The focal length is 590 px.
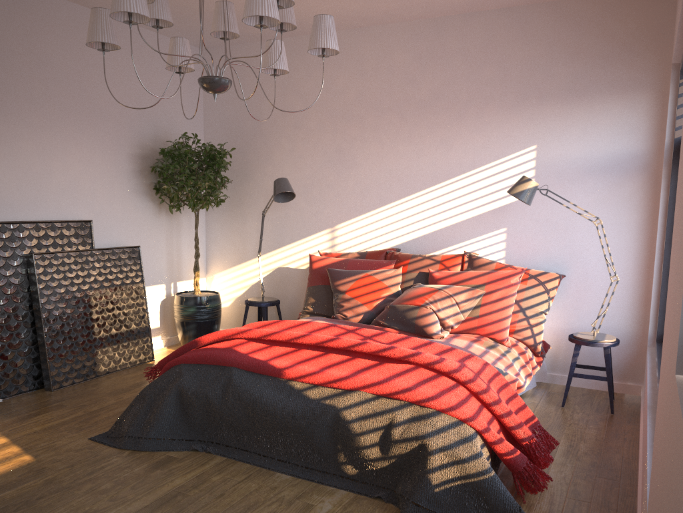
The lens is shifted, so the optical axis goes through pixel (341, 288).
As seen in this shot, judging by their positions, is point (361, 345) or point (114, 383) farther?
point (114, 383)

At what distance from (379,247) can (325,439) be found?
2589mm

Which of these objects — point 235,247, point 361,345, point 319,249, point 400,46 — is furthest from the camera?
point 235,247

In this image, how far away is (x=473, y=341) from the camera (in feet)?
13.0

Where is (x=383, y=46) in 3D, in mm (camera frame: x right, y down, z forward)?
(362, -2068, 5041)

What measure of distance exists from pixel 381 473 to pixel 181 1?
3790mm

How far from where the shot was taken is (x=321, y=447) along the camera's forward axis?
9.86 feet

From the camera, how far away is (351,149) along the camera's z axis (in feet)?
17.4

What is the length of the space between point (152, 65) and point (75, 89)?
903 millimetres

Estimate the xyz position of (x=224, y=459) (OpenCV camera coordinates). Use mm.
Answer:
(-641, 930, 3232)

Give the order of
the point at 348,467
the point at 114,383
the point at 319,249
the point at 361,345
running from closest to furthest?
the point at 348,467
the point at 361,345
the point at 114,383
the point at 319,249

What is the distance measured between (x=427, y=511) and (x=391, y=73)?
372 cm

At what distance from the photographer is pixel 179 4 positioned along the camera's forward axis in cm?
459

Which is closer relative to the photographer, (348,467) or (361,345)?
(348,467)

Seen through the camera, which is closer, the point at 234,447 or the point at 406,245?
the point at 234,447

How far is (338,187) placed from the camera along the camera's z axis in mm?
5398

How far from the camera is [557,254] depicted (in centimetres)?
460

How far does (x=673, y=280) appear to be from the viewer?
1.51 meters

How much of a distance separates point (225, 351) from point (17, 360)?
1.82 meters

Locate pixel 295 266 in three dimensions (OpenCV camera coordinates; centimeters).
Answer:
(-45, -21, 571)

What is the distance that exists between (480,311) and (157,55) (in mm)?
3725

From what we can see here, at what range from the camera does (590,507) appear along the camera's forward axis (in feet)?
9.05

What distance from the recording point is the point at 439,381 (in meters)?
2.98
